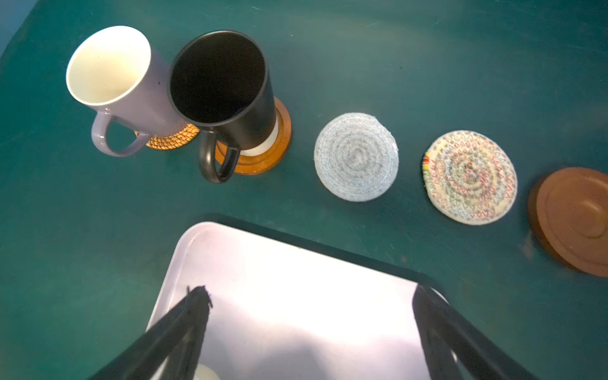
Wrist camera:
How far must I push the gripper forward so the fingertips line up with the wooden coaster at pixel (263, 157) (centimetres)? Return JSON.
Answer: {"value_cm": 18.9}
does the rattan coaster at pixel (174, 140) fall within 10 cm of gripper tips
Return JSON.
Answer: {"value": false}
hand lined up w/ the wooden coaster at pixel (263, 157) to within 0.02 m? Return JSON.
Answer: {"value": false}
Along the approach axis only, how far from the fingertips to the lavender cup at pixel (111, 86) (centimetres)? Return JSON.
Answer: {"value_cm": 19.0}
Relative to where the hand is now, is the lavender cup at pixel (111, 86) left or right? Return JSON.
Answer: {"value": "left"}
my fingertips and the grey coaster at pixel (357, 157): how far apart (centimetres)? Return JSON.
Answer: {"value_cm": 19.8}
